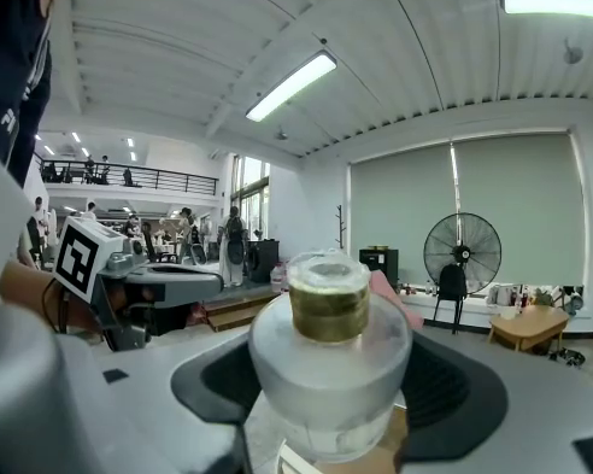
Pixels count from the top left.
I want to know how far the surface at (414, 261) is from the camera. Give it in feet. about 7.8 feet
Give me the depth of the surface at (389, 229). Give it in feet. about 8.7 feet
Give me the depth of the surface at (410, 88). Give it in feet. about 4.9 feet
Depth to the surface at (326, 175), please. Give it in feet. about 11.2 feet
